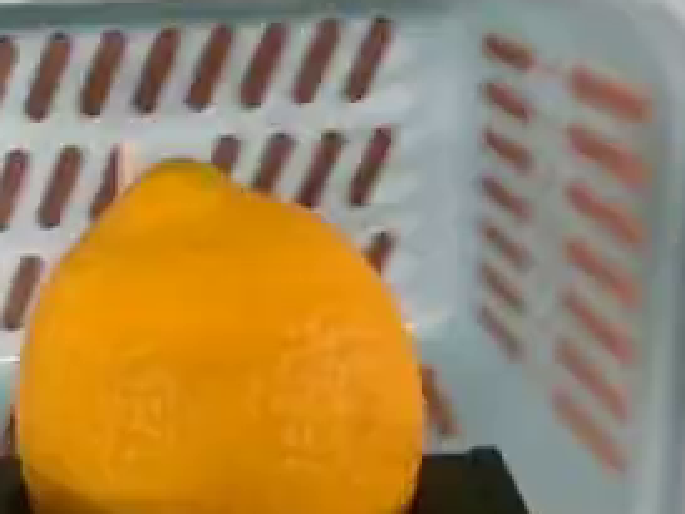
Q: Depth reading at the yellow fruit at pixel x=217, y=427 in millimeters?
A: 121mm
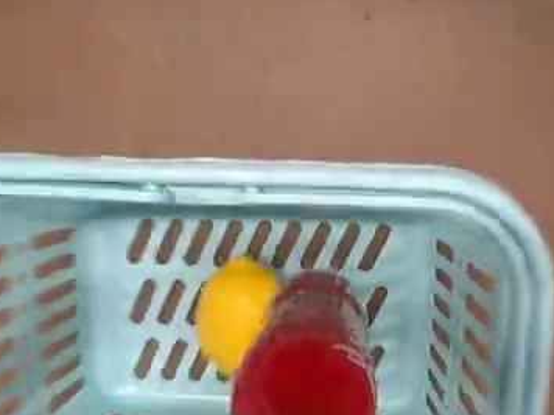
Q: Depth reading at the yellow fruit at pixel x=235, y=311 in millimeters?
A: 399mm
